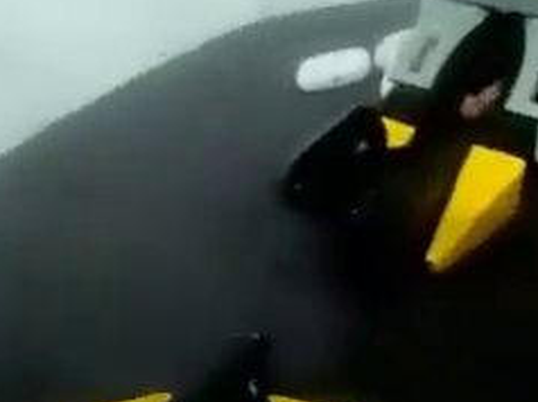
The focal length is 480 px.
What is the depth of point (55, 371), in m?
0.17
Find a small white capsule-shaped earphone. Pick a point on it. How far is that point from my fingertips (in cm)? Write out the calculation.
Where the fingertips would meet: at (212, 363), depth ≈ 12.4 cm
Small white capsule-shaped earphone: at (335, 71), depth ≈ 35.3 cm
Ahead = object depth - fingertip depth = 35.3 - 12.4 = 22.9 cm
Right of the fingertips ≈ 9.0 cm
Down from the fingertips ≈ -13.3 cm
Total distance = √(ahead² + right² + down²) = √(22.9² + 9.0² + (-13.3)²) = 28.0 cm
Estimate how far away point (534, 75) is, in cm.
16.5
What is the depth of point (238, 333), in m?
0.16
